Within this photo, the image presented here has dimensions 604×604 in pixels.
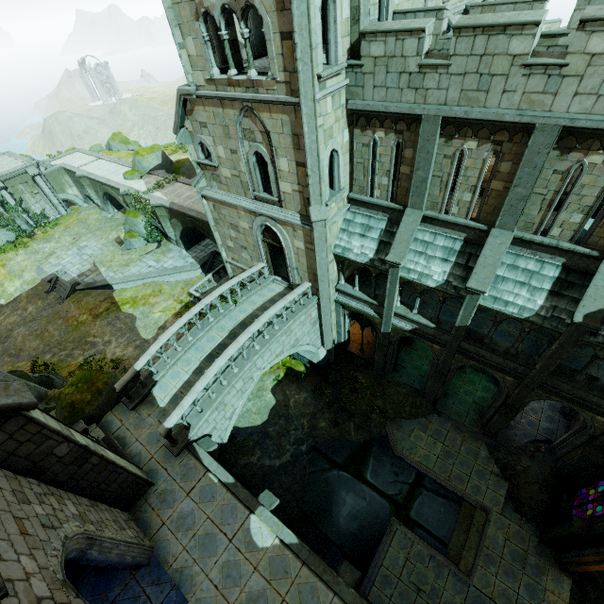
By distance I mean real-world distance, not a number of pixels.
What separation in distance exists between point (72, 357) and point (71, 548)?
21.2 meters

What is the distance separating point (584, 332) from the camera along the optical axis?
32.4 feet

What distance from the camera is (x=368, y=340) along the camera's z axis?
21.0m

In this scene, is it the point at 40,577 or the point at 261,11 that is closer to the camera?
the point at 40,577

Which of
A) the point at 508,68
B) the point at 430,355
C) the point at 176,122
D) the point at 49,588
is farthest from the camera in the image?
the point at 430,355

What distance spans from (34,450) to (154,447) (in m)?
5.20

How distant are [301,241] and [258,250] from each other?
3.52 metres

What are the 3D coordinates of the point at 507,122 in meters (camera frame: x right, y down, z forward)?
(5.96, -5.22, 8.77)

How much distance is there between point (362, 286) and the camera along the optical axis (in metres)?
16.2

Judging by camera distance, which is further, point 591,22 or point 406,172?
point 406,172

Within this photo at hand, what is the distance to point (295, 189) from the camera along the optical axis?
40.3 ft

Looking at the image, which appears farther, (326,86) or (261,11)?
(326,86)

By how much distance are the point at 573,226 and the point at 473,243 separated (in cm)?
288

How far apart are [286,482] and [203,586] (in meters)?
7.61

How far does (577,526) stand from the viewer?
11.2 meters

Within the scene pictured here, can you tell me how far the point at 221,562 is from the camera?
9.06m

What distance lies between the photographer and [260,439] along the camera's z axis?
57.0ft

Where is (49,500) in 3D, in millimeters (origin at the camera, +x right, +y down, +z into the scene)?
(-5806, 4569, 6945)

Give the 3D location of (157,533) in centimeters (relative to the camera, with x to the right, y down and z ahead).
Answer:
(-467, 747, 974)

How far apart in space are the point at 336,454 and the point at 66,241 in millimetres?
35036

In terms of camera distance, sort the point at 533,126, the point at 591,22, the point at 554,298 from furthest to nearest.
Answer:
1. the point at 554,298
2. the point at 533,126
3. the point at 591,22

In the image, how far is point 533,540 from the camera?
13.3 metres

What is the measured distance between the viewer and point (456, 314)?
15.4m
